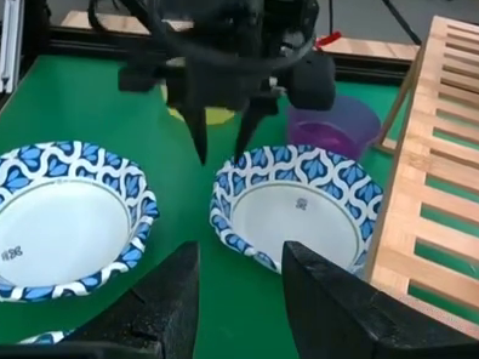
Only counting the approach direction, the patterned bowl near <298, 210> is forward of the fingertip plane by 30 centimetres.
The side of the gripper that the patterned bowl near <298, 210> is on is the right.
